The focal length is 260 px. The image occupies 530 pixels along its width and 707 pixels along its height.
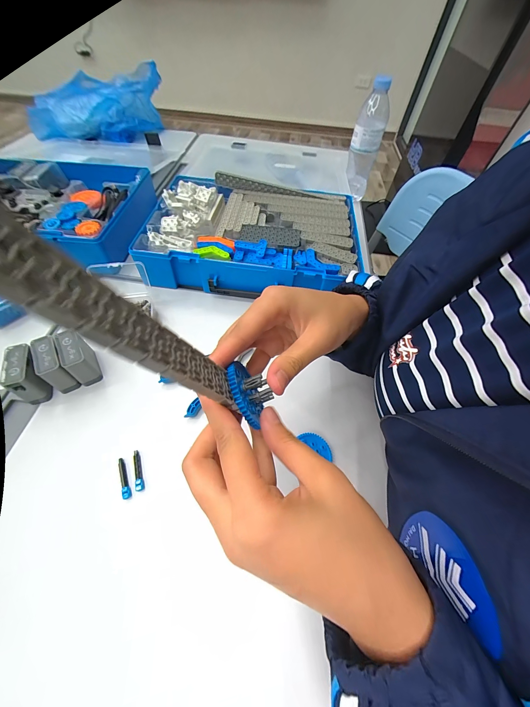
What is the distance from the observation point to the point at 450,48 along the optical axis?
1.221 metres

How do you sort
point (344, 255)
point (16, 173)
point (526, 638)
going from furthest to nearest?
1. point (16, 173)
2. point (344, 255)
3. point (526, 638)

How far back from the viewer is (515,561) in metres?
0.125

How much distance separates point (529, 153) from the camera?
17.0 cm

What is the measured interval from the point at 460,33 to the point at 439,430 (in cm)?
204.7

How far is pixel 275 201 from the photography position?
0.504 metres

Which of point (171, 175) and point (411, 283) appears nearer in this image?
point (411, 283)

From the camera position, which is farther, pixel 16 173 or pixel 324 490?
pixel 16 173

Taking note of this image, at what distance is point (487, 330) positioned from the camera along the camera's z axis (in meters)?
0.161

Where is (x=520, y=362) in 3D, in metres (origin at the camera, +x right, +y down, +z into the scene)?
(0.138, 0.005, 0.141)

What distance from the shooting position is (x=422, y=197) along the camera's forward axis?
2.289 ft

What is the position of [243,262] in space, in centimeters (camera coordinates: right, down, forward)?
(-3.3, -14.1, 40.5)

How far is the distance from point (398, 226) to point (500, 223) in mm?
714

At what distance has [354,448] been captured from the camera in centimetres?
32.0

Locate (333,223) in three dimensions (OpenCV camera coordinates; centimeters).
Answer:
(12.3, -23.6, 47.3)

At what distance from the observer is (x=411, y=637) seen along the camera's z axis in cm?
11.7

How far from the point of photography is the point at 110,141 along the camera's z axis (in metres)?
0.741

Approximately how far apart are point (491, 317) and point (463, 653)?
173mm

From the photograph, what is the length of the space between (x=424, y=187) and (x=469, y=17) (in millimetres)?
1309

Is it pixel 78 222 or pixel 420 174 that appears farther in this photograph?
pixel 420 174

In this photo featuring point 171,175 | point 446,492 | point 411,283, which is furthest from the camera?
point 171,175

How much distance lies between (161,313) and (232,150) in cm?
56.5

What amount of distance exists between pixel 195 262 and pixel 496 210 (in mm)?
351
